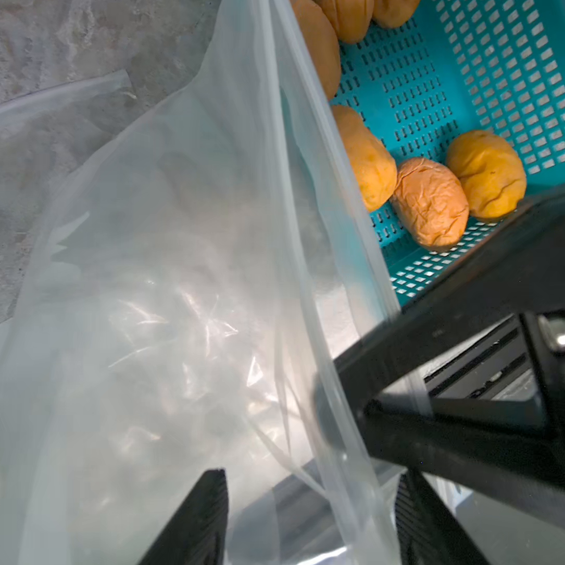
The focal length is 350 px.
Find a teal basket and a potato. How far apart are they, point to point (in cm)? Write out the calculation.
Teal basket: pixel (485, 63), depth ≈ 34.6 cm
Potato: pixel (429, 202), depth ≈ 31.0 cm
Gap across the image ≈ 15.2 cm
Depth gap = 34.6 - 31.0 = 3.6 cm
Total distance = √(gap across the image² + depth gap²) = √(15.2² + 3.6²) = 15.6 cm
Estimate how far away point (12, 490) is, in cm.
26.8
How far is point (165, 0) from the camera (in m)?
0.304
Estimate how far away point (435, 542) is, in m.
0.070
